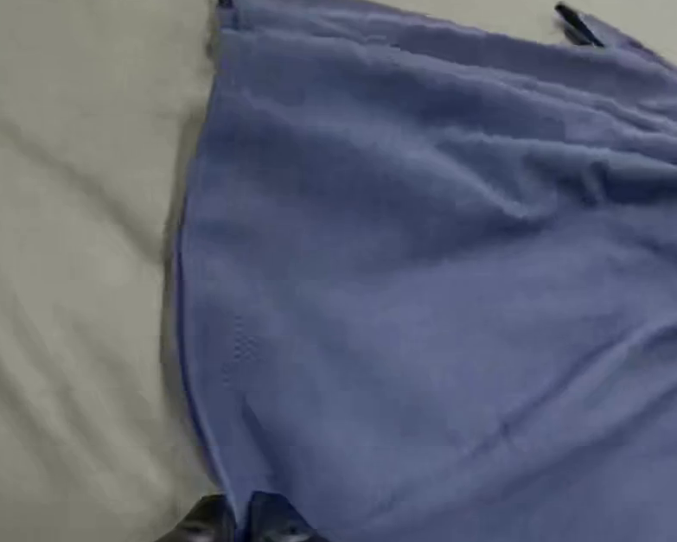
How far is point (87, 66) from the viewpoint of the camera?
0.560 ft

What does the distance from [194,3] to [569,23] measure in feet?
0.934

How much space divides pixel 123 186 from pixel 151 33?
0.089 metres

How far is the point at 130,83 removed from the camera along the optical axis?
0.173 meters

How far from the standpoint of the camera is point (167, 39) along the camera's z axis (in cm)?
19.2

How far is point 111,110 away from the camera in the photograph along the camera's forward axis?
0.163 meters

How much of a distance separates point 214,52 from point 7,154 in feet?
0.331

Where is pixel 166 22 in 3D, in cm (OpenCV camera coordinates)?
(-7.5, -11.6, 19.9)

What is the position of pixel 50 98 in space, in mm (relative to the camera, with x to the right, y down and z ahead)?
(-106, -67, 157)

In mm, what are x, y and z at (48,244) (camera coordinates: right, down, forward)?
(-88, -9, 133)

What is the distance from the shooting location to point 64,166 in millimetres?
146

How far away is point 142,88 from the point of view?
173mm

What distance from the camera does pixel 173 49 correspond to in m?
0.190

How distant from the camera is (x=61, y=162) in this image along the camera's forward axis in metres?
0.146

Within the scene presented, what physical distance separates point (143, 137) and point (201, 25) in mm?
79

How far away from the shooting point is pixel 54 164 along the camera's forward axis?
144 mm
